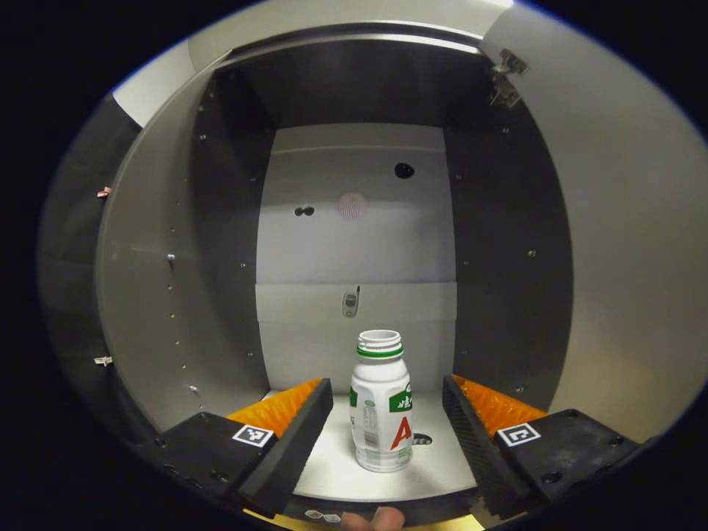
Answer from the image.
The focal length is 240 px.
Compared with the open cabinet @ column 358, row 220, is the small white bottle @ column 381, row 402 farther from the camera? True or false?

False

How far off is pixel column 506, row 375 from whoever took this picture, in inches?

Somewhere near 7.7 in.

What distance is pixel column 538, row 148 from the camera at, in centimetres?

About 13.8 cm.

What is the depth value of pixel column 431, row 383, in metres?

Looks like 0.373 m.

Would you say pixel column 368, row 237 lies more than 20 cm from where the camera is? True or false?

True

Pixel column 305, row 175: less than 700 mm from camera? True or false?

True

